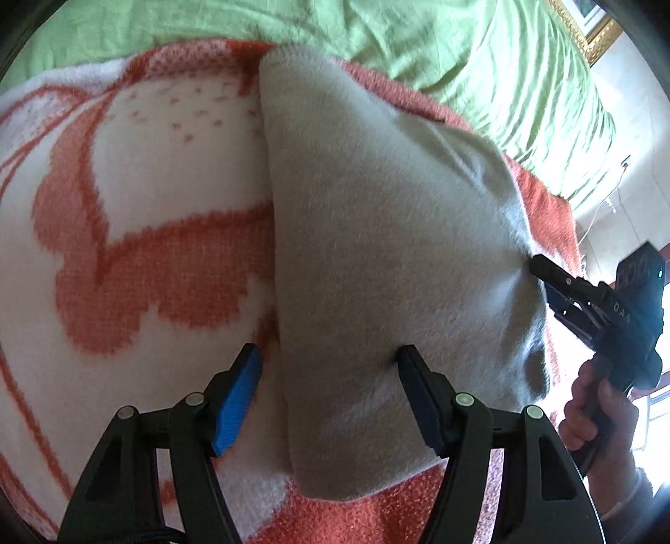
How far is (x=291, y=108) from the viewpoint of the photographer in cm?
13.8

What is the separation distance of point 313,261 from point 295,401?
6.7 centimetres

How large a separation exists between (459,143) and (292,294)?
0.193 m

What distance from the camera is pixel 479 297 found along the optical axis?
0.138 metres

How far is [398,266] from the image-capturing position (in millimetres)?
128

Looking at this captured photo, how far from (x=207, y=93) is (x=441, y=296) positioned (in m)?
0.220

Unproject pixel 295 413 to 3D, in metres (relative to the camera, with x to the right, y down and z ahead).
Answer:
(-0.016, 0.061, 0.108)

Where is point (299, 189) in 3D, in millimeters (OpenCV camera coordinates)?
(-16, -48, 128)

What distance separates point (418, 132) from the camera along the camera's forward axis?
0.575ft

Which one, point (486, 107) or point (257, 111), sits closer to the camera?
point (257, 111)

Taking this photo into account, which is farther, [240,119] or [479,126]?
[479,126]

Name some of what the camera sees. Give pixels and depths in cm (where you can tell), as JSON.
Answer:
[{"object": "light green bedsheet", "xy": [482, 55]}, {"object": "fuzzy pale grey garment", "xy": [377, 234], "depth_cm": 12.9}, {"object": "orange-and-white blanket", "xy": [138, 176], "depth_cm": 11.4}]

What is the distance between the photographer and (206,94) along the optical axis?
145 millimetres

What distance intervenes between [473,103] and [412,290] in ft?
0.916

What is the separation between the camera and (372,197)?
0.437 feet

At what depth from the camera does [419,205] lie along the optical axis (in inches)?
5.56

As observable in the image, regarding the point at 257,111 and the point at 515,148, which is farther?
the point at 515,148

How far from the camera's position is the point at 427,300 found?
0.127m
